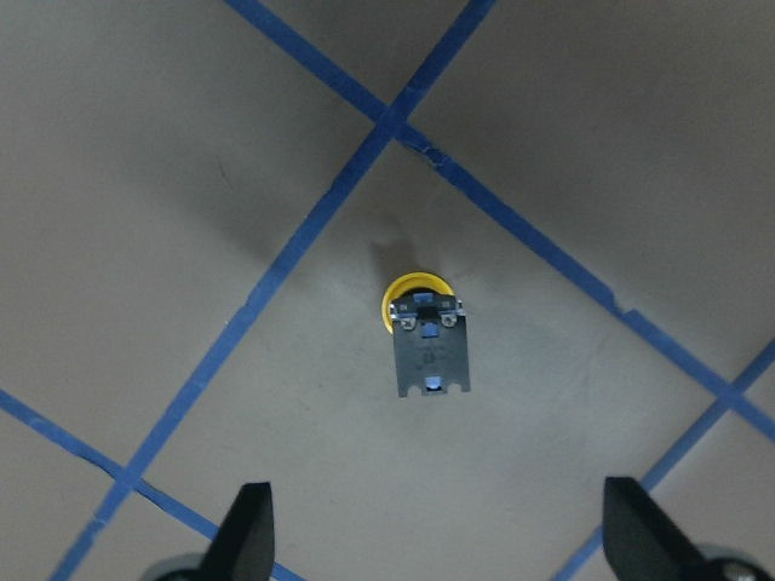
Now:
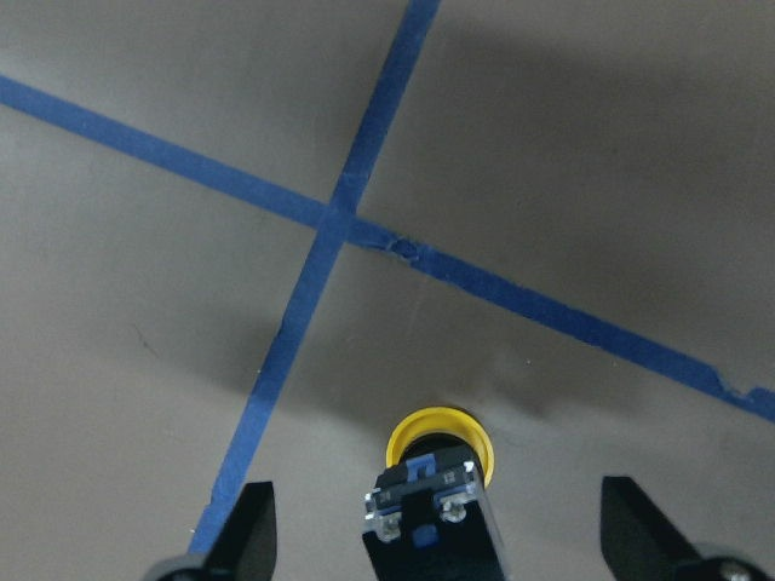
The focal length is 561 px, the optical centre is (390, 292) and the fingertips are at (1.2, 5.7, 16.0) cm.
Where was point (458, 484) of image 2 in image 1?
[450, 309]
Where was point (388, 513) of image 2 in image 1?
[405, 316]
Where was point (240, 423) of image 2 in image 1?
[282, 251]
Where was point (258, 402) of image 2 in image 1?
[299, 239]
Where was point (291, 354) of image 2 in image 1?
[332, 210]
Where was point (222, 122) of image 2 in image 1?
[327, 19]
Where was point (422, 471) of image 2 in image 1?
[424, 300]
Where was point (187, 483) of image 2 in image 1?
[230, 287]
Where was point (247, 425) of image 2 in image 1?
[287, 254]
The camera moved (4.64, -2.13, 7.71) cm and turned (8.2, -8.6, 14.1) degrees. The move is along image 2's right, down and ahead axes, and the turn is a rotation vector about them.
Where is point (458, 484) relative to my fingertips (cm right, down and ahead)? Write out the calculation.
In image 1: (450, 309)
Lens distortion: small
With the camera's turn undone = (450, 309) rotated by (-8.2, 8.6, -14.1) degrees = (550, 365)
Parallax in y = 365 - 484 = -119 px
Pixels from centre = 365 - 292 = 73 px
Depth = (focal length * move down - pixels from centre * move ahead) / parallax = (561 * (-2.13) - 73 * 7.71) / (-119) = (-1194.93 - 562.83) / (-119) = -1757.76 / (-119) = 14.8 cm
Right of the camera = (x - centre x) * depth / focal length = (458 - 390) * 14.8 / 561 = 1.8 cm
Down from the camera = (y - centre y) * depth / focal length = (484 - 292) * 14.8 / 561 = 5.1 cm
From the fingertips = (right, down, depth) - fingertips = (1.8, 5.1, 14.8) - (1.2, 5.7, 16.0) = (0.6, -0.6, -1.2) cm
Between the fingers? yes
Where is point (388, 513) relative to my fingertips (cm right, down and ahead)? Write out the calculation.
In image 1: (405, 316)
Lens distortion: small
With the camera's turn undone = (405, 316) rotated by (-8.2, 8.6, -14.1) degrees = (506, 383)
Parallax in y = 383 - 513 = -130 px
Pixels from centre = 383 - 292 = 91 px
Depth = (focal length * move down - pixels from centre * move ahead) / parallax = (561 * (-2.13) - 91 * 7.71) / (-130) = (-1194.93 - 701.61) / (-130) = -1896.54 / (-130) = 14.6 cm
Right of the camera = (x - centre x) * depth / focal length = (388 - 390) * 14.6 / 561 = -0.1 cm
Down from the camera = (y - centre y) * depth / focal length = (513 - 292) * 14.6 / 561 = 5.8 cm
From the fingertips = (right, down, depth) - fingertips = (-0.1, 5.8, 14.6) - (1.2, 5.7, 16.0) = (-1.3, 0.1, -1.4) cm
Between the fingers? yes
